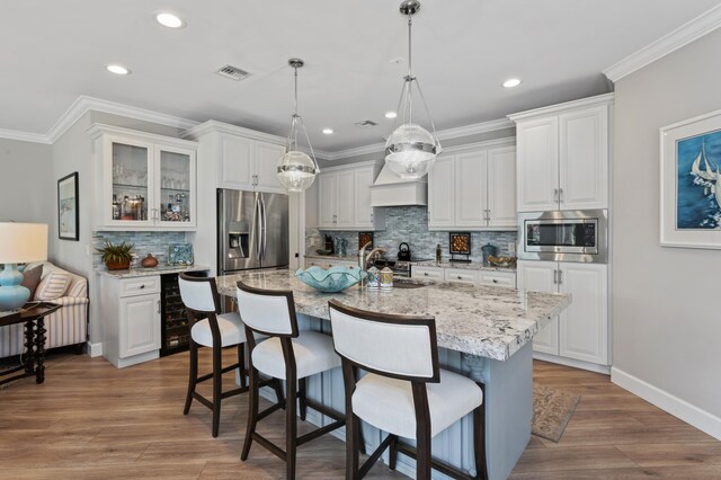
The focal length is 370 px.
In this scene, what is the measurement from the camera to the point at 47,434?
7.89 feet

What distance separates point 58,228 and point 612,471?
637cm

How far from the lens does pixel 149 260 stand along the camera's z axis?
4.04 metres

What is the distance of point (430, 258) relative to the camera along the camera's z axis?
5.10 meters

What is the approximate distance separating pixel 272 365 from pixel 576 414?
2178mm

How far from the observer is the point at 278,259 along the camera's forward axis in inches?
184

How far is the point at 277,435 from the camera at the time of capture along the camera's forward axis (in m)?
2.40

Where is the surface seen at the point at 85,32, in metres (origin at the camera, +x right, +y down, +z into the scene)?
(-1.82, -1.37, 2.45)

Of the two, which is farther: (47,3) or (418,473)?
(47,3)

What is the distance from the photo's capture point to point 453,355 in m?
1.81

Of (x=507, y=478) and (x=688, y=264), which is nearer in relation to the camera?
(x=507, y=478)

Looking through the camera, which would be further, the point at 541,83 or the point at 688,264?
the point at 541,83

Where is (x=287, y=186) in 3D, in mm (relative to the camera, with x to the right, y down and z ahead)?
(-592, -436, 3023)

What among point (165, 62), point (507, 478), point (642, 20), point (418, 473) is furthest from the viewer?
point (165, 62)

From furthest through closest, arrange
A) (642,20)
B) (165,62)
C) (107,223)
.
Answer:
(107,223) > (165,62) > (642,20)

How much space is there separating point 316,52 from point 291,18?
44cm

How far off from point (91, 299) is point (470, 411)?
4013 millimetres

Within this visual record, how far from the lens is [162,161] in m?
4.06

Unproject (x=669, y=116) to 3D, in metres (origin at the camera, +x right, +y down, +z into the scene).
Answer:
(2.18, -0.87, 2.62)

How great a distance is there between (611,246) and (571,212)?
1.43ft

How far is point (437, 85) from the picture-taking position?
10.9 feet

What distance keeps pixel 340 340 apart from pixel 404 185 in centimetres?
366

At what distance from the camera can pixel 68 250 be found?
4.59 meters
